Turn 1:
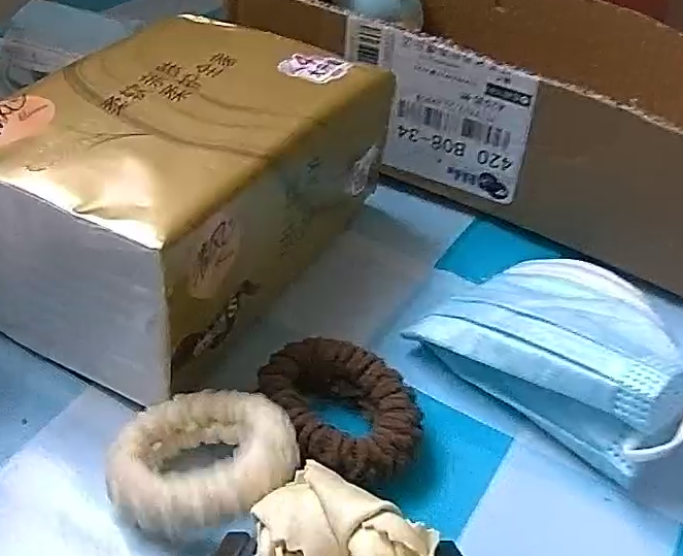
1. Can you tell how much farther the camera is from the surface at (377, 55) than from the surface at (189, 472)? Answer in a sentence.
The offset in depth of the surface at (377, 55) relative to the surface at (189, 472) is 91 mm.
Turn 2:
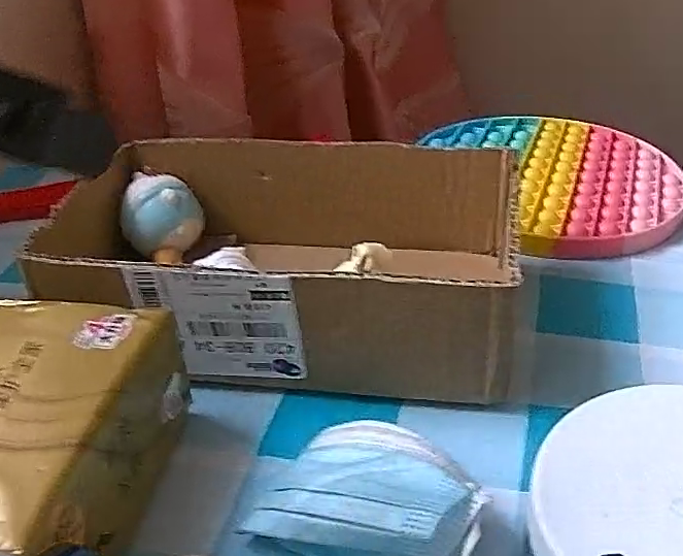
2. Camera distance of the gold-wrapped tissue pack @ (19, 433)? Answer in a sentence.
Seen from the camera, the gold-wrapped tissue pack @ (19, 433) lies at a depth of 249 mm.
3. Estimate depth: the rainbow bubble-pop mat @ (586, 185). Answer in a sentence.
Seen from the camera, the rainbow bubble-pop mat @ (586, 185) lies at a depth of 500 mm.
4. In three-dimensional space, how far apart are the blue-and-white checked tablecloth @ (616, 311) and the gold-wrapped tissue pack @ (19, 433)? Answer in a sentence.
The actual distance between the blue-and-white checked tablecloth @ (616, 311) and the gold-wrapped tissue pack @ (19, 433) is close to 304 mm.
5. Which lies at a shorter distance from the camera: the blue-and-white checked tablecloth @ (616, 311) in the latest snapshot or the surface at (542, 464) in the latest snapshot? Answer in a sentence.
Between the blue-and-white checked tablecloth @ (616, 311) in the latest snapshot and the surface at (542, 464) in the latest snapshot, the one more in the foreground is the surface at (542, 464) in the latest snapshot.
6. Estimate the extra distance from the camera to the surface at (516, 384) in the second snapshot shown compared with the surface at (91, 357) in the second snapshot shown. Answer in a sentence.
The camera's distance to the surface at (516, 384) in the second snapshot shown is greater than its distance to the surface at (91, 357) in the second snapshot shown by 68 mm.
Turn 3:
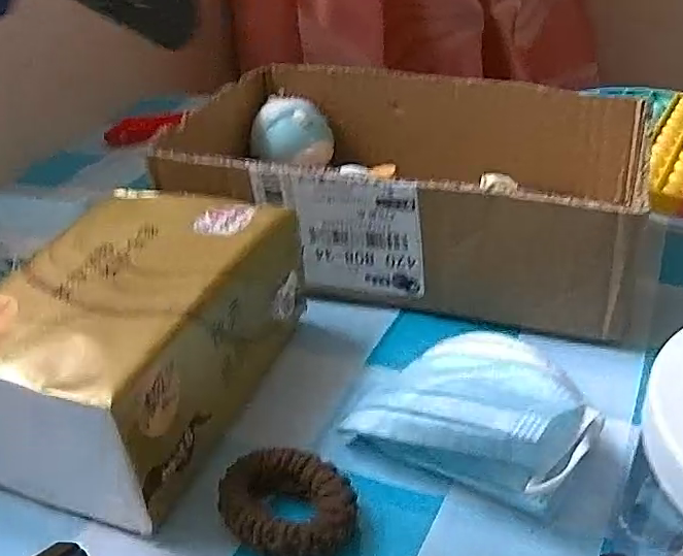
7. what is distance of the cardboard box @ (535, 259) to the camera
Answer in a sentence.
Looking through the camera, the cardboard box @ (535, 259) is about 308 mm away.
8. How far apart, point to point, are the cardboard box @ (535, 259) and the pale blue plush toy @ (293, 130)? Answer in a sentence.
Going straight from the cardboard box @ (535, 259) to the pale blue plush toy @ (293, 130) covers 173 mm.
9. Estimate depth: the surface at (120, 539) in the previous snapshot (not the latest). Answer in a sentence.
Looking through the camera, the surface at (120, 539) in the previous snapshot (not the latest) is about 268 mm away.
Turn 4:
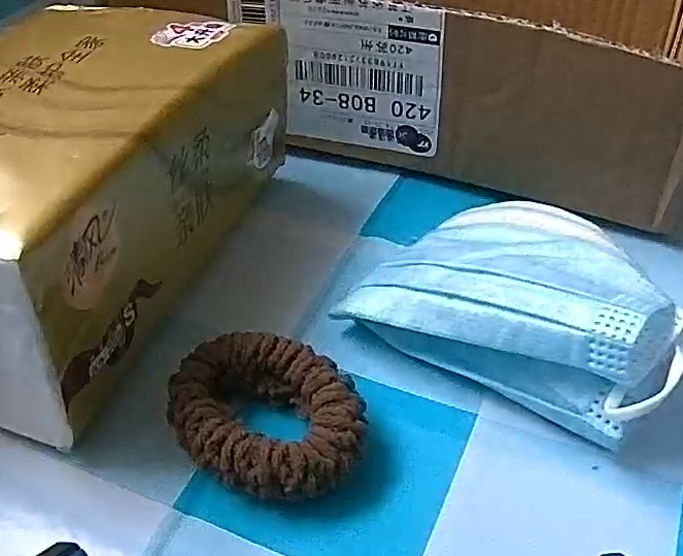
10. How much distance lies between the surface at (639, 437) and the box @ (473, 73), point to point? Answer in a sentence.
A straight line from the surface at (639, 437) to the box @ (473, 73) would be 126 mm long.
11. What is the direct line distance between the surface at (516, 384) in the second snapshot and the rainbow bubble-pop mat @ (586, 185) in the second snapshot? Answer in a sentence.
The straight-line distance between the surface at (516, 384) in the second snapshot and the rainbow bubble-pop mat @ (586, 185) in the second snapshot is 205 mm.
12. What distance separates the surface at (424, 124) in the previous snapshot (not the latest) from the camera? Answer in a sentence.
The camera is separated from the surface at (424, 124) in the previous snapshot (not the latest) by 436 mm.
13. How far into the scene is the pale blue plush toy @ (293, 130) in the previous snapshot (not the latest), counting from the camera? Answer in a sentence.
Looking through the camera, the pale blue plush toy @ (293, 130) in the previous snapshot (not the latest) is about 424 mm away.
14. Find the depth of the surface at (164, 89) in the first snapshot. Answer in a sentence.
From the lens, the surface at (164, 89) in the first snapshot is about 231 mm away.
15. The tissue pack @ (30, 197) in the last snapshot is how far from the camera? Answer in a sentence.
The distance between the lens and the tissue pack @ (30, 197) in the last snapshot is 152 mm.
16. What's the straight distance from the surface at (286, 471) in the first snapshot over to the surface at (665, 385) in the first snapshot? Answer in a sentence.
From the surface at (286, 471) in the first snapshot to the surface at (665, 385) in the first snapshot it is 100 mm.
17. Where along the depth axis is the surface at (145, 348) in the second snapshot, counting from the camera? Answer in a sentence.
Along the camera's viewing axis, the surface at (145, 348) in the second snapshot is 291 mm out.
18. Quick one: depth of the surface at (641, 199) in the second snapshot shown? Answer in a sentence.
Along the camera's viewing axis, the surface at (641, 199) in the second snapshot shown is 482 mm out.
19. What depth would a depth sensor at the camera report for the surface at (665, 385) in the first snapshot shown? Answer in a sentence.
Looking through the camera, the surface at (665, 385) in the first snapshot shown is about 186 mm away.
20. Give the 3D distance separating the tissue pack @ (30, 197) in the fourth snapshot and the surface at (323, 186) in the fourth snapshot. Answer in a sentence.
A straight line from the tissue pack @ (30, 197) in the fourth snapshot to the surface at (323, 186) in the fourth snapshot would be 132 mm long.
